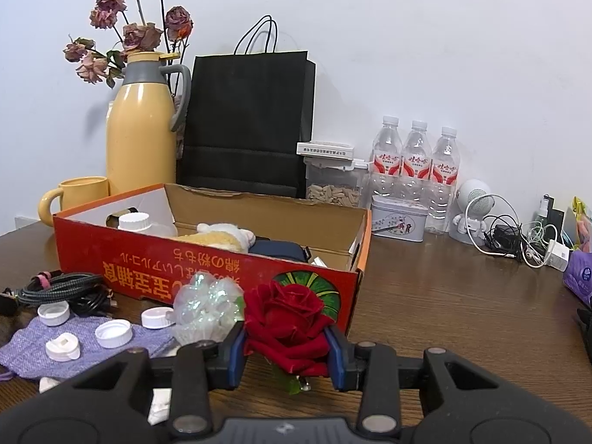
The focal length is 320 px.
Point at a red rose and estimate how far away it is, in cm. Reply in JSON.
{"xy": [286, 323], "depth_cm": 13.1}
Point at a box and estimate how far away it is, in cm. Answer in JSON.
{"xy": [139, 266], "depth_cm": 26.8}
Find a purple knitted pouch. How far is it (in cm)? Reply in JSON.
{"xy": [24, 356], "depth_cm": 17.2}
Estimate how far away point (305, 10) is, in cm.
57.5
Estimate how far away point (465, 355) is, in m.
0.247
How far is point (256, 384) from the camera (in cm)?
20.5
